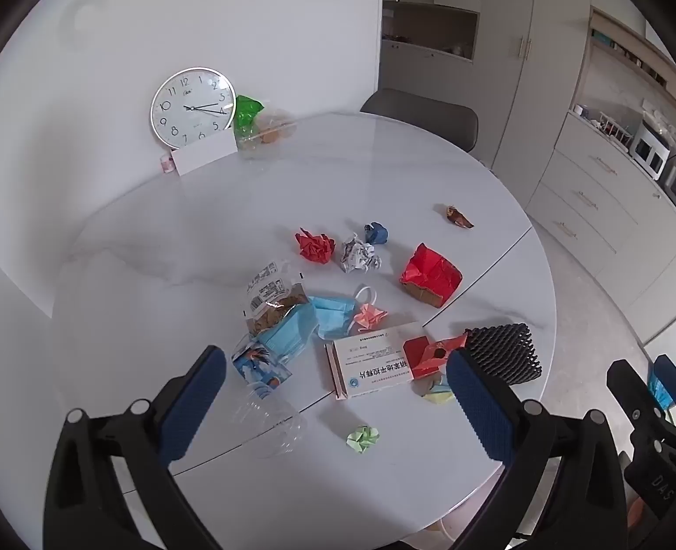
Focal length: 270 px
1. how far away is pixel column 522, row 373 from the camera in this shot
312 millimetres
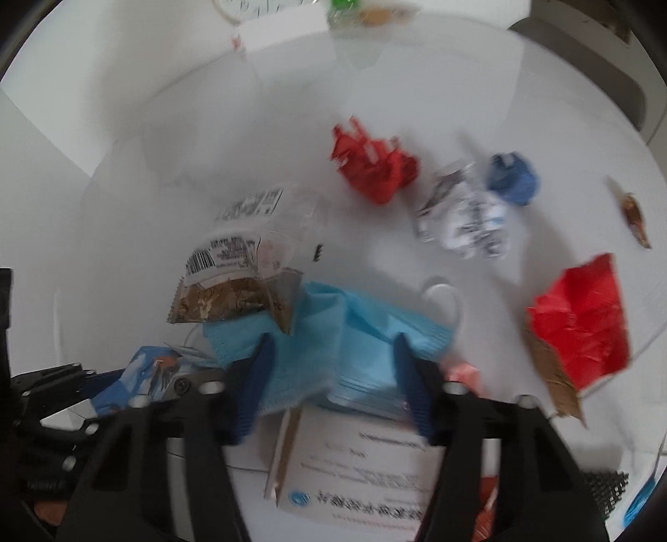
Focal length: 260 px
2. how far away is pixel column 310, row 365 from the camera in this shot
133 millimetres
